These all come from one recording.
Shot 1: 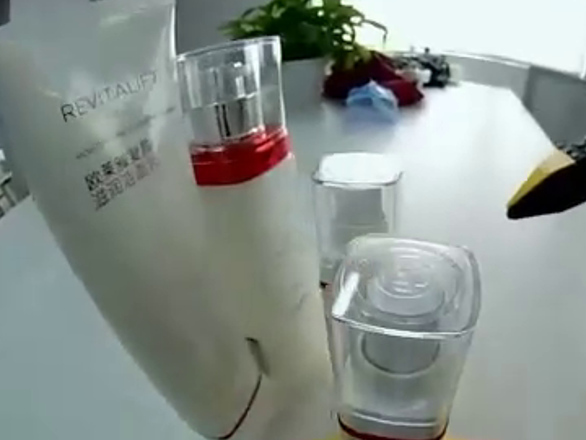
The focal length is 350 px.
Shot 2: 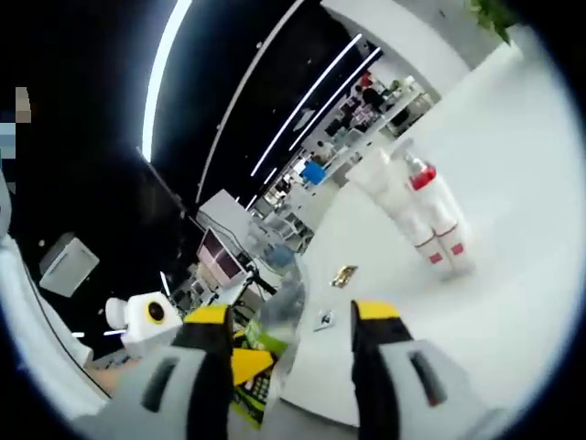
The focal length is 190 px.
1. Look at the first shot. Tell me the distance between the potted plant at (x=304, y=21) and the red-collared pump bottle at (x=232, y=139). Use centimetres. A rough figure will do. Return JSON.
{"answer_cm": 79}
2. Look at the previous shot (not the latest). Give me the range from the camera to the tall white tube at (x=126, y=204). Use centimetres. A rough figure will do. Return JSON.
{"answer_cm": 8}
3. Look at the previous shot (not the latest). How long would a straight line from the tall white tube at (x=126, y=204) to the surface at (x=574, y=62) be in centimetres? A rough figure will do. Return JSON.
{"answer_cm": 231}
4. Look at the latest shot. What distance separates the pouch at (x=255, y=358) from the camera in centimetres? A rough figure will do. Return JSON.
{"answer_cm": 10}
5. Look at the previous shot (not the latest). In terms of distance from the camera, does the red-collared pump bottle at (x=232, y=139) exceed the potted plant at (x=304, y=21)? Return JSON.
{"answer": false}
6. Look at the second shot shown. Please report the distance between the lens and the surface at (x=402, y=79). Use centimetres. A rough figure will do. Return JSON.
{"answer_cm": 352}
